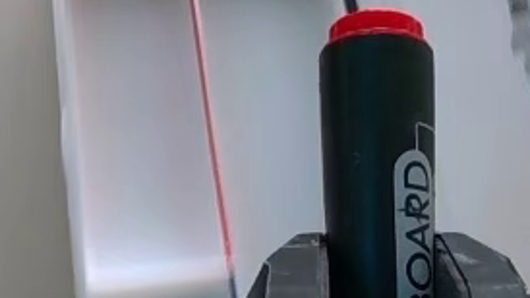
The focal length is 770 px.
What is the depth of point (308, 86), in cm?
22.8
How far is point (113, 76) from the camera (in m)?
0.221
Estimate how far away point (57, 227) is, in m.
0.205
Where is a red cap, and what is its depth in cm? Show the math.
Location: (378, 22)
Edge pixels: (332, 25), (419, 22)
Size in the image = sqrt((419 - 332)^2 + (25 - 22)^2) = 87 px
Real size ≈ 1.3 cm
Distance = focal length * real size / size in the image = 770 * 1.3 / 87 = 11.5 cm
